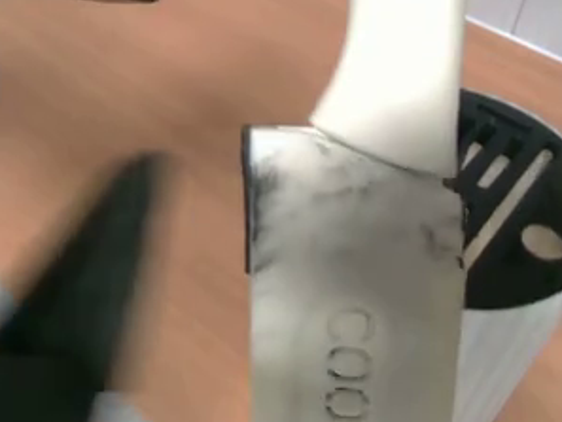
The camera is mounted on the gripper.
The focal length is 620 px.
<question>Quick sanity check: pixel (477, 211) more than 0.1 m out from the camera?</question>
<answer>yes</answer>
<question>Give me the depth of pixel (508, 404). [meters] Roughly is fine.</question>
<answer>0.41 m</answer>
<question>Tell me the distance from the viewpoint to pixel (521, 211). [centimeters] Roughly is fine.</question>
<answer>26 cm</answer>
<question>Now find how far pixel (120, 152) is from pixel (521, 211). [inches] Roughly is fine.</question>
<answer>16 in</answer>
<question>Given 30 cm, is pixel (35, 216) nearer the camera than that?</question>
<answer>no</answer>
